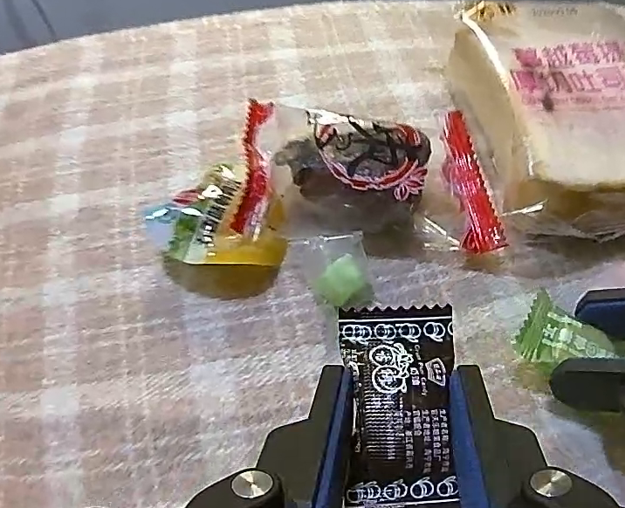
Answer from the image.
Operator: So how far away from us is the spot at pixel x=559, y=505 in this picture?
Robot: Roughly 6.8 centimeters from the viewpoint.
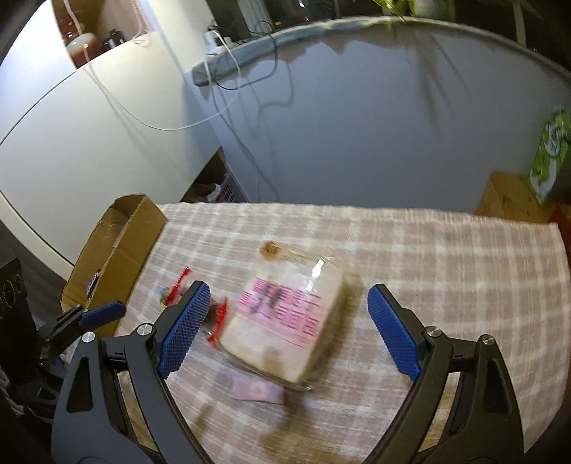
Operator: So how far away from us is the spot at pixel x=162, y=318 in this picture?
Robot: Roughly 7.6 centimeters from the viewpoint.
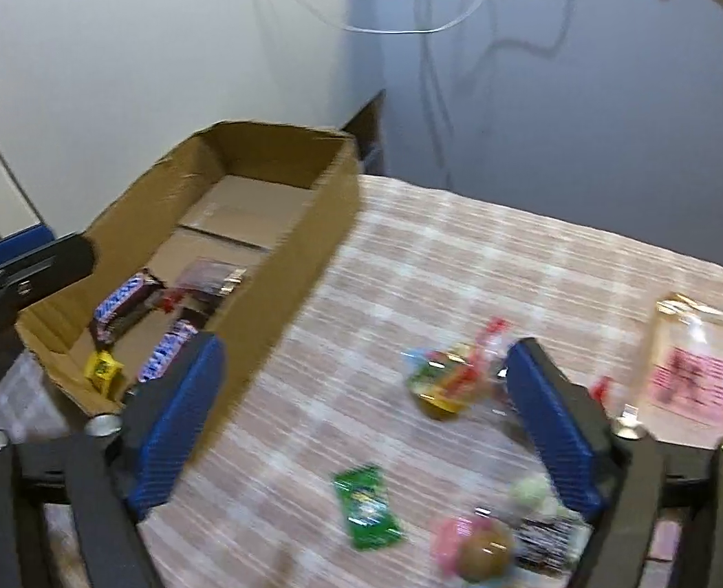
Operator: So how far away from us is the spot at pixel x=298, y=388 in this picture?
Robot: Roughly 25.3 centimeters from the viewpoint.
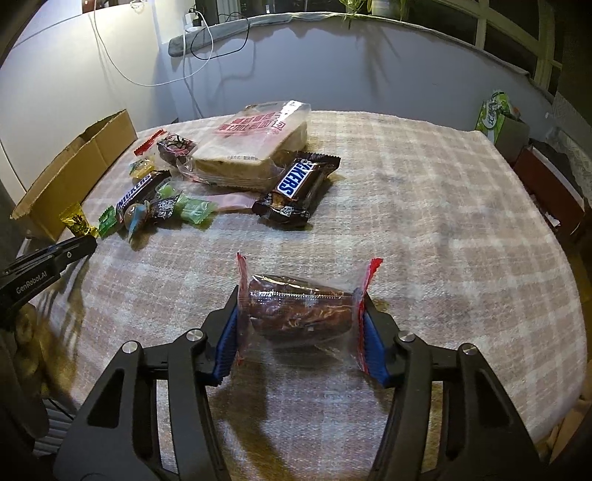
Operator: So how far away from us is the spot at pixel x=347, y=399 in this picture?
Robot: Roughly 8.8 centimeters from the viewpoint.
